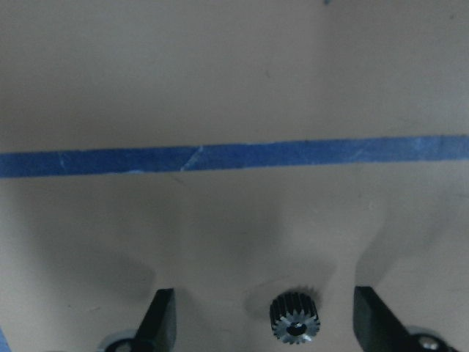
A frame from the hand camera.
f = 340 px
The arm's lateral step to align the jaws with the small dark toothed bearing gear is 1.5cm to the right.
